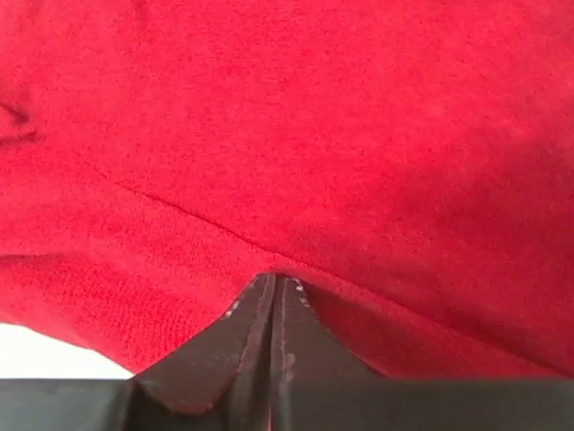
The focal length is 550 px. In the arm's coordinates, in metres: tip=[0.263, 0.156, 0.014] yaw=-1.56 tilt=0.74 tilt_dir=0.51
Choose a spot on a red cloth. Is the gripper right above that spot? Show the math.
Red cloth: at (453, 107)
Where the gripper would land: (274, 294)
Offset right in the picture: about 0.045 m
Offset up in the picture: about 0.051 m
Picture right, in the arm's axes = (cos(yaw), sin(yaw)) = (cos(-1.56), sin(-1.56)) = (0.011, -1.000)
Picture up, in the arm's axes = (-sin(yaw), cos(yaw)) = (1.000, 0.011)
Move = offset right * picture right + offset up * picture up = 0.045 * (0.011, -1.000) + 0.051 * (1.000, 0.011) = (0.051, -0.044) m
Goal = tip + move = (0.263, 0.156) + (0.051, -0.044) = (0.314, 0.112) m
Distance to move = sqrt(0.051^2 + (-0.044)^2) = 0.067 m
Lined up (within 0.02 m)? 0.067 >= 0.02, so no
